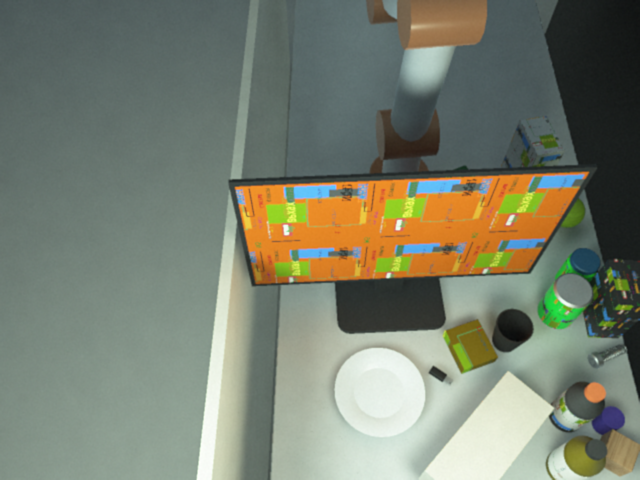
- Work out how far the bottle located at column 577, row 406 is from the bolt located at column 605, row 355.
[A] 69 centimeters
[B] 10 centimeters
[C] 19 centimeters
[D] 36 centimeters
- [C] 19 centimeters
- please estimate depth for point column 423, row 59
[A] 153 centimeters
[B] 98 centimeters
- [B] 98 centimeters
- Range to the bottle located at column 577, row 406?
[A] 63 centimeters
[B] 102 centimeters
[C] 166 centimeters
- [B] 102 centimeters
